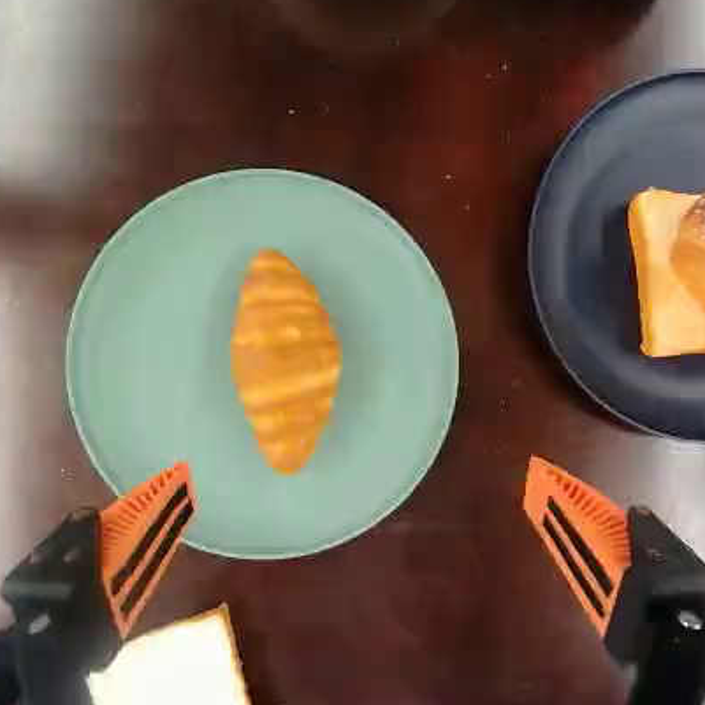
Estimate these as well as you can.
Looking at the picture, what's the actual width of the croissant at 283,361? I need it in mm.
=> Roughly 66 mm.
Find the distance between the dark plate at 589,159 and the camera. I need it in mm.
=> It's about 278 mm away.
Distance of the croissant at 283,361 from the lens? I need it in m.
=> It's roughly 0.244 m from the lens.
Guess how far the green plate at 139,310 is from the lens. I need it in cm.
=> Somewhere near 27.6 cm.
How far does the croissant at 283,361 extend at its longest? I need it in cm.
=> I'd say 13.6 cm.
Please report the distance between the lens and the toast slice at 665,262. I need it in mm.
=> Looks like 270 mm.
